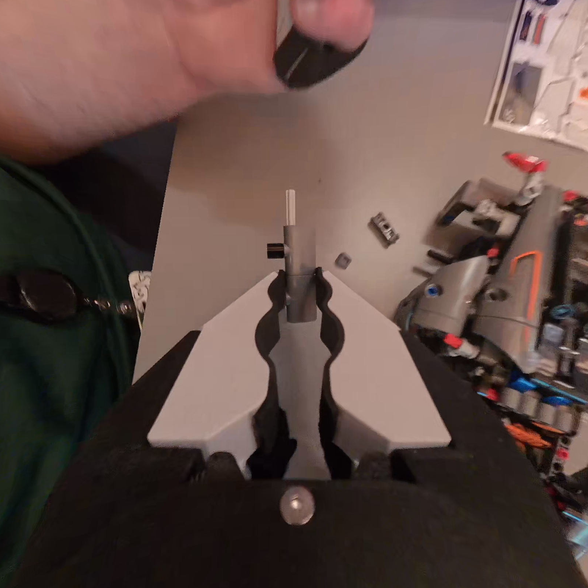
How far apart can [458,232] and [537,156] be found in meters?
0.09

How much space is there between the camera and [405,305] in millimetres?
189

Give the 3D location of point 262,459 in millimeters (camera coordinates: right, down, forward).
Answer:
(-19, 103, 181)

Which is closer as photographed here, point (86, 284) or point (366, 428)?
point (366, 428)

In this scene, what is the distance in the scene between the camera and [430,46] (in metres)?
0.24

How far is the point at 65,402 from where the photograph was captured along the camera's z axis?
16.5 centimetres

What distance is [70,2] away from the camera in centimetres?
15.7

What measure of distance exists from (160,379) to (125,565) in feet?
0.13

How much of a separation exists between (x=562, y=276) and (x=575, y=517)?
0.11m

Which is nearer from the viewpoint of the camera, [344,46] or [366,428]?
[366,428]

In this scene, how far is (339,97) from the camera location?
0.770ft

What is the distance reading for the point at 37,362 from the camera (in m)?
0.16

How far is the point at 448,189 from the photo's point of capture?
0.21 m

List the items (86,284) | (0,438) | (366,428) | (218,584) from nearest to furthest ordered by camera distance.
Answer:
(218,584)
(366,428)
(0,438)
(86,284)

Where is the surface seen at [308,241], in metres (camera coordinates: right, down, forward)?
(0.007, -0.024, 0.138)

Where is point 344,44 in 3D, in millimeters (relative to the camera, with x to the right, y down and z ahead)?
(25, -120, 145)

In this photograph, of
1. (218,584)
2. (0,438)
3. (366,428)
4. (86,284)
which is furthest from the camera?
(86,284)

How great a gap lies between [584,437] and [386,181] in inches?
8.21

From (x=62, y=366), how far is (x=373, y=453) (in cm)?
18.4

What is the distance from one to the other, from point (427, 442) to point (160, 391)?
63 millimetres

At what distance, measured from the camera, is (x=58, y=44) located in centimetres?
16.7

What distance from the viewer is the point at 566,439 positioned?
16.9 centimetres

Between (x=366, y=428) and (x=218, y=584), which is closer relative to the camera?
(x=218, y=584)
